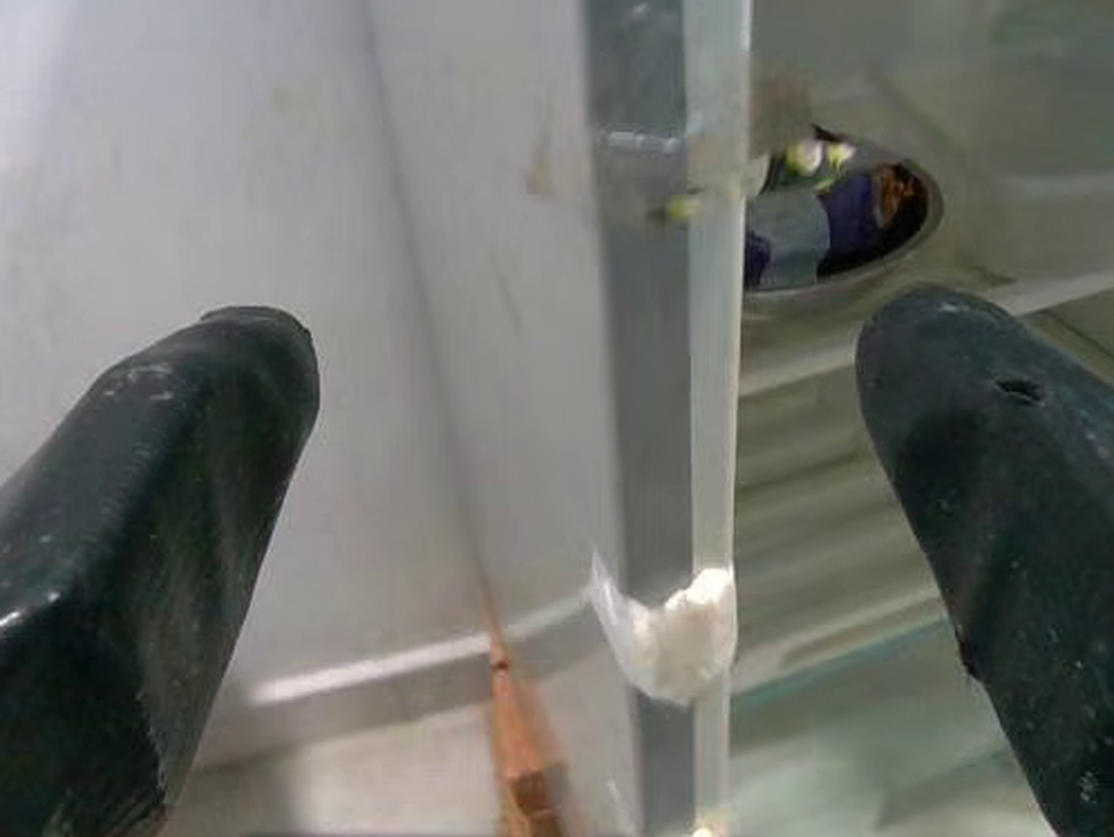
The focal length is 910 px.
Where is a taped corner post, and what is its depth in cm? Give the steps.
Pixel: (672, 650)
Endpoints: (603, 628), (737, 639)
Size in the image = sqrt((737 - 603)^2 + (639 - 628)^2) = 134 px
Actual size ≈ 3.8 cm
Distance from the camera = focal length * actual size / size in the image = 910 * 3.8 / 134 = 25.8 cm
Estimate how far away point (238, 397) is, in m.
0.08
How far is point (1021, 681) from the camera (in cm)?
7.3
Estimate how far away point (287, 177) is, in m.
0.60
